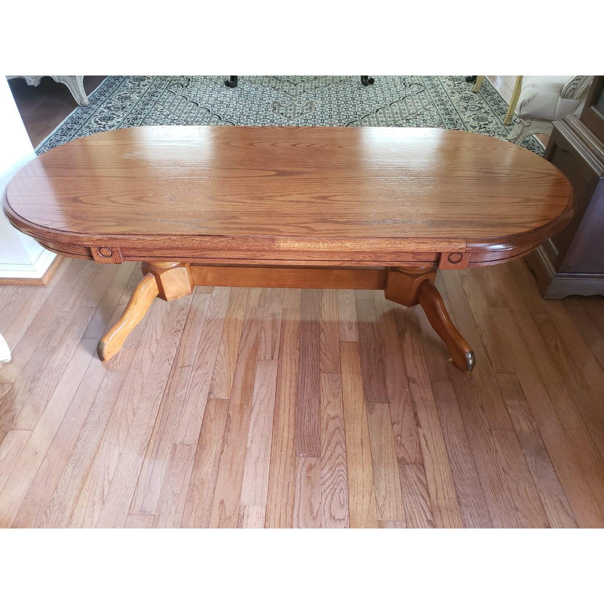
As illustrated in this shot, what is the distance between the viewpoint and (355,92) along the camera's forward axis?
3.67 meters

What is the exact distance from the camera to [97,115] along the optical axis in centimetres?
338

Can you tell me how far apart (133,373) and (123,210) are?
21.9 inches

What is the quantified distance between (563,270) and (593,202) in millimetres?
286

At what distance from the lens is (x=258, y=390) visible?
163cm

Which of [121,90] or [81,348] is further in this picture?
[121,90]

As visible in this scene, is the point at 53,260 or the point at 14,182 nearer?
the point at 14,182

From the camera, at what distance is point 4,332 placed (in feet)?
5.99

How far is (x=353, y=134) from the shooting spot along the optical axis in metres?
1.78

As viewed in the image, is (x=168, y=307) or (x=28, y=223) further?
(x=168, y=307)

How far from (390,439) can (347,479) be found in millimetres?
186

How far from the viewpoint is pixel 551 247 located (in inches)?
78.2

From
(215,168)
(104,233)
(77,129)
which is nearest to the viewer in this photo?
(104,233)

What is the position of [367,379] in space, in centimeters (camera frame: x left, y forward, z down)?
(-21, 167, 25)

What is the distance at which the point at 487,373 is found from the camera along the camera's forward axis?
169 cm

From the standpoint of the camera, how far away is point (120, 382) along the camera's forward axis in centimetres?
165

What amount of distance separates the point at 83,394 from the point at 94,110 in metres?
2.53

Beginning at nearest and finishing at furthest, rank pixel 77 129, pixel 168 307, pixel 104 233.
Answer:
1. pixel 104 233
2. pixel 168 307
3. pixel 77 129

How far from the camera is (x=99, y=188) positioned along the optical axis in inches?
59.0

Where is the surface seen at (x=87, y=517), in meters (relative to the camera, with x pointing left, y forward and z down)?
(0.55, 1.31, 0.55)

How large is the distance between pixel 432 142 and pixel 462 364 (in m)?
0.76

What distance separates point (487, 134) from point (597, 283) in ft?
5.01

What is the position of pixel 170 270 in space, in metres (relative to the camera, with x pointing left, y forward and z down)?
(0.44, 1.70, -0.10)
